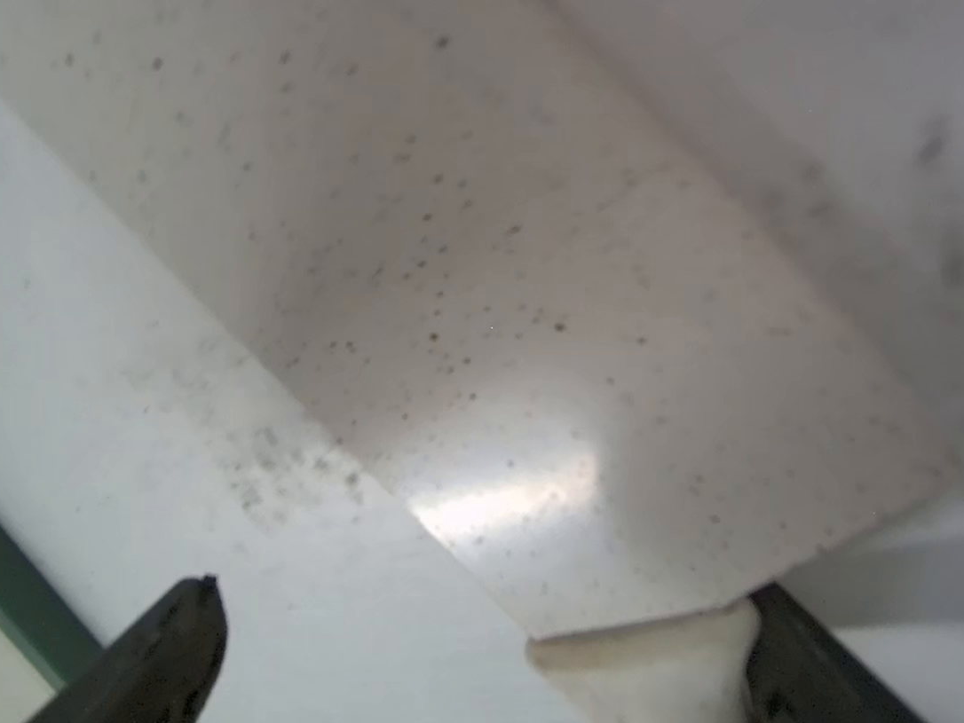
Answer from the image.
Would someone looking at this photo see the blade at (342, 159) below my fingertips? No.
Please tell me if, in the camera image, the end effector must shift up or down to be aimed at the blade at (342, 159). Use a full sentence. In my own camera frame, to point at the blade I have to go up.
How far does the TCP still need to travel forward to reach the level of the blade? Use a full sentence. Projected onto the approach axis, the distance from the fingertips to the blade comes to 1.3 cm.
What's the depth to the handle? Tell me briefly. The handle sits 8.6 cm from the camera.
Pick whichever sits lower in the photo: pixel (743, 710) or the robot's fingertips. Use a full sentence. Pixel (743, 710) is lower in the photo.
